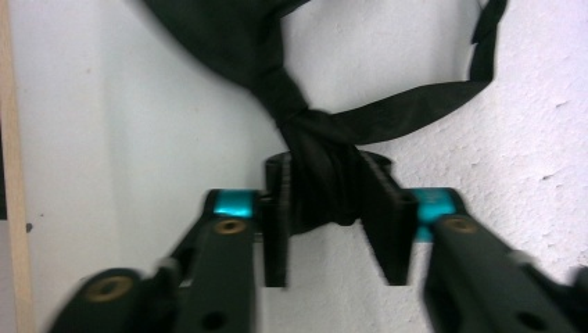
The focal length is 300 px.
Give me the range from the camera to the spot at pixel (309, 104).
10.5 cm.
is the spot at pixel (501, 90) more distant from the lens than the spot at pixel (408, 231)
(Y/N)
Y.
Of the two, the spot at pixel (391, 314) and the spot at pixel (240, 236), which is closest to the camera?
The spot at pixel (240, 236).
Could you estimate how far the spot at pixel (358, 254) is from the camera?
11.3 cm.
